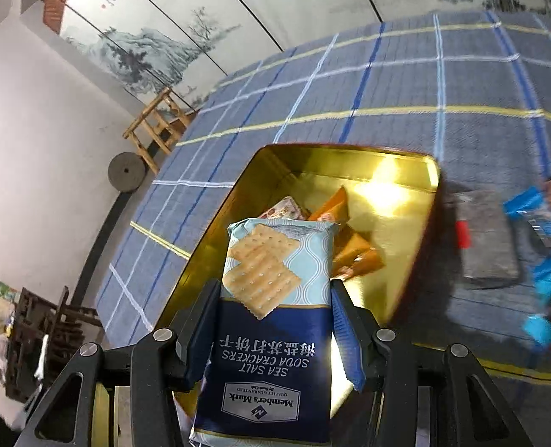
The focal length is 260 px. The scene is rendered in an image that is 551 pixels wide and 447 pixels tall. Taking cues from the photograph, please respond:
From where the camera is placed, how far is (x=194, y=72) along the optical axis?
55.12 inches

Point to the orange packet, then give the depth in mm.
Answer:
(356, 253), 178 mm

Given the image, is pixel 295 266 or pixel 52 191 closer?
pixel 295 266

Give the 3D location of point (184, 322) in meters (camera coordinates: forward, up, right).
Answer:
(0.086, -0.036, -0.033)

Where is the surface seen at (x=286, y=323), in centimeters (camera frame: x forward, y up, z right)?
(10.1, -4.1, 0.5)

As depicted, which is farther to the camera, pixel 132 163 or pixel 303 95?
pixel 132 163

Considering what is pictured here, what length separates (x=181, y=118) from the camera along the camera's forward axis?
47.26 inches

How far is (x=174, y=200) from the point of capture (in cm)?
42.8

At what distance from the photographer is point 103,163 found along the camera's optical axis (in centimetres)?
248.4

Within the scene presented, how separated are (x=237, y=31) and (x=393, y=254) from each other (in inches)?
50.88

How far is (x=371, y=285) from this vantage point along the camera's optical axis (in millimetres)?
174

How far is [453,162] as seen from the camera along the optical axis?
6.89 inches

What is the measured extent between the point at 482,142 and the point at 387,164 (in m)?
0.099

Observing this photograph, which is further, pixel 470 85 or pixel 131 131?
pixel 131 131

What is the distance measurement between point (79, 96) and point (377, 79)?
3175mm

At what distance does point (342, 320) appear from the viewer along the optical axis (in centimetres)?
9.2

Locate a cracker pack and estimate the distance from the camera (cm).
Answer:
[272,311], 10.5 cm

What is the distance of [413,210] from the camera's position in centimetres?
17.9

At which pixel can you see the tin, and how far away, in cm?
[428,172], 15.3 cm

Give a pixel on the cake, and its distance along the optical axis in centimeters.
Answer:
[289, 207], 22.4 centimeters

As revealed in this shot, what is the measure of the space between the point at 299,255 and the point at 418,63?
307 mm
